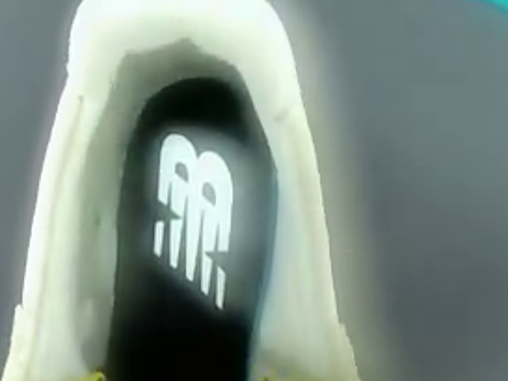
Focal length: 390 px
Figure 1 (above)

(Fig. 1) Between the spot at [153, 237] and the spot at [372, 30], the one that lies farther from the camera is the spot at [372, 30].
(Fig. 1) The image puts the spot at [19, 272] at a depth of 0.162 m.
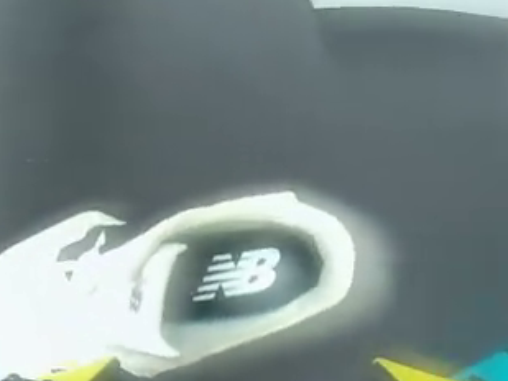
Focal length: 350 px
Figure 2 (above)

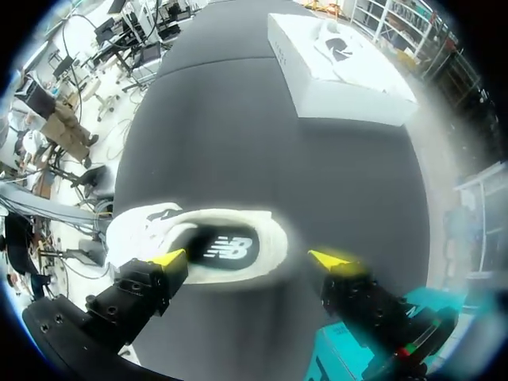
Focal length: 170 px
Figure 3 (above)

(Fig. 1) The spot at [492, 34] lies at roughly 0.215 m from the camera.
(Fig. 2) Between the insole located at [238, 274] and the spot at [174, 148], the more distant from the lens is the spot at [174, 148].
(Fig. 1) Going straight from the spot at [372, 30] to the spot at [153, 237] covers 0.159 m.
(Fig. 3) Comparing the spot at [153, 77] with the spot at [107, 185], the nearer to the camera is the spot at [107, 185].
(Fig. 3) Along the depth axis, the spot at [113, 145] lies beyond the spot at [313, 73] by 1.066 m.
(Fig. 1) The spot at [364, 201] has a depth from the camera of 0.193 m.
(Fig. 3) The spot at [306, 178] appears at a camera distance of 0.252 m.
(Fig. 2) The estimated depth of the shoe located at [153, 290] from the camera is 0.148 m.
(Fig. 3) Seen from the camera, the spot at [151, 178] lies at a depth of 0.274 m.
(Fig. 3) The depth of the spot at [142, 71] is 1.153 m.
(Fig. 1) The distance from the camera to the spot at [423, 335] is 0.199 m.
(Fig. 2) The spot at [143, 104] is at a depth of 0.271 m.
